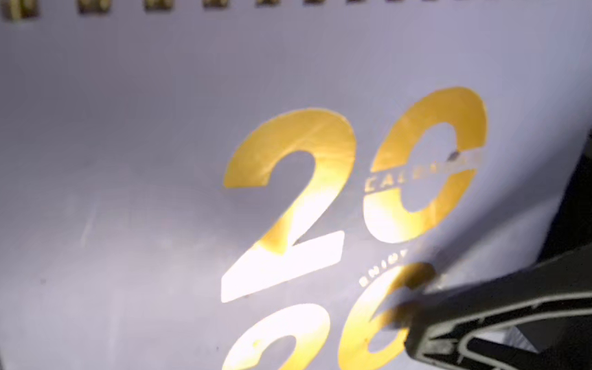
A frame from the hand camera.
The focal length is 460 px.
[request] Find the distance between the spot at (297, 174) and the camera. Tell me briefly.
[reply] About 8.9 cm.
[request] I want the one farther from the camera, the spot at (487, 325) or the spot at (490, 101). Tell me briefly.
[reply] The spot at (487, 325), I'd say.
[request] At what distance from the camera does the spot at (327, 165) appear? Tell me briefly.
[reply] About 9.2 cm from the camera.
